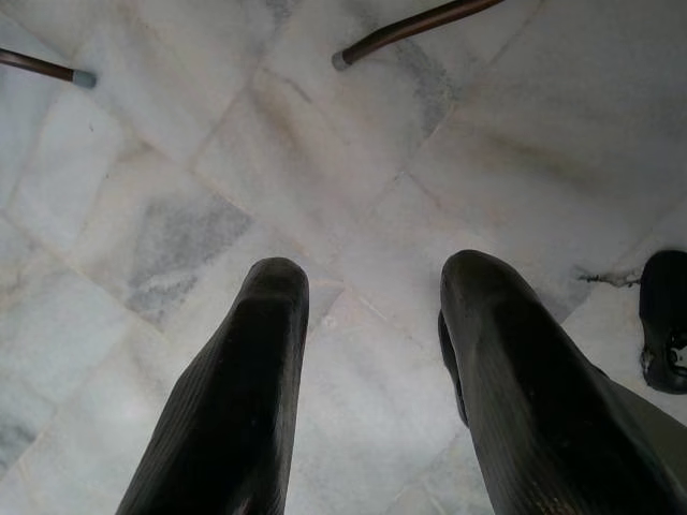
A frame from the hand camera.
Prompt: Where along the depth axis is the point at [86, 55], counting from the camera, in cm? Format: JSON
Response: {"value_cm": 72.1}

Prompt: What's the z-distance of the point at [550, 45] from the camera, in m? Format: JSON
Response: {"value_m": 0.614}

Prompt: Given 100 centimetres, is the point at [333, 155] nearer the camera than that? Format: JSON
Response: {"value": true}

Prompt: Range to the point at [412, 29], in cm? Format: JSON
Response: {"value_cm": 61.0}

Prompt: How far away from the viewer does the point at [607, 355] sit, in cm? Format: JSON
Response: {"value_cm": 61.8}

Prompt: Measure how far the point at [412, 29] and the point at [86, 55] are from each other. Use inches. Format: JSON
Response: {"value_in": 21.4}

